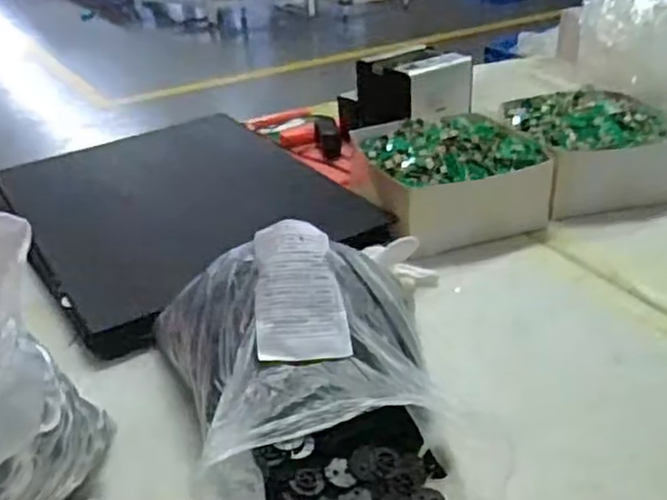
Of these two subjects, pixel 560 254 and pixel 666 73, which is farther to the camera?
pixel 666 73

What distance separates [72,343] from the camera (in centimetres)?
69.6

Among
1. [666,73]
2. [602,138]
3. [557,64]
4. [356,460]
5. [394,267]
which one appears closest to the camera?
[356,460]

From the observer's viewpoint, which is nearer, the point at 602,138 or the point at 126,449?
the point at 126,449

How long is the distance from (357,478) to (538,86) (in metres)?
1.122

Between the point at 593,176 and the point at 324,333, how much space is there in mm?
503

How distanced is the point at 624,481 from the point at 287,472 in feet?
0.868

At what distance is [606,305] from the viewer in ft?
2.335

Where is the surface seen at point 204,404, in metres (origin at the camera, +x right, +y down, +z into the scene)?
(-0.097, 0.118, 0.521)

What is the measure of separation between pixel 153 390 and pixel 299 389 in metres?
0.220

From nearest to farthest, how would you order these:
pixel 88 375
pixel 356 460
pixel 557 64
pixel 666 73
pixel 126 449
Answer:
pixel 356 460 < pixel 126 449 < pixel 88 375 < pixel 666 73 < pixel 557 64

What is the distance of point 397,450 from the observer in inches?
20.72

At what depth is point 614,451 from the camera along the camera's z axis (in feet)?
1.773

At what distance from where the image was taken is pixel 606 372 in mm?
617

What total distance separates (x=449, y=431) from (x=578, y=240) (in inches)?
16.95

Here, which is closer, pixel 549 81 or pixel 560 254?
pixel 560 254

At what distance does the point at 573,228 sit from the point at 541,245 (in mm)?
68

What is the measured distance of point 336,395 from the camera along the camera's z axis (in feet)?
1.564

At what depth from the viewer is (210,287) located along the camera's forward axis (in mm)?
593

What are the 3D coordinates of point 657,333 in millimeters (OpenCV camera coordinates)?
(329, 85, 682)

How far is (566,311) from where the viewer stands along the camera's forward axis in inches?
27.61

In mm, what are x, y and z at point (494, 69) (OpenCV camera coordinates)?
(350, -385, 1534)

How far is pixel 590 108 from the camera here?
0.966 meters
